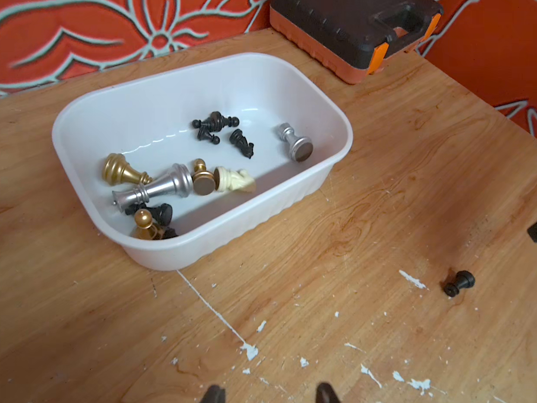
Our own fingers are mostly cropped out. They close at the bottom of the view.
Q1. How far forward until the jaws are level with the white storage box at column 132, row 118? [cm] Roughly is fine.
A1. ~24 cm

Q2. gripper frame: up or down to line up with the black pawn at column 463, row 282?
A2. down

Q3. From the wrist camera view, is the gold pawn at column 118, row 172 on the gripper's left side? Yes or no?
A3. yes

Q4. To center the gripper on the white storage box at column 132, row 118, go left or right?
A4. left

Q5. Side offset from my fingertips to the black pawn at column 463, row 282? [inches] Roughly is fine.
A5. 8 in to the right

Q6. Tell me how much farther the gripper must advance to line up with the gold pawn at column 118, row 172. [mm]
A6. ~201 mm

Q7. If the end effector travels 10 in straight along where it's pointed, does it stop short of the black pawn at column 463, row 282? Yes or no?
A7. no

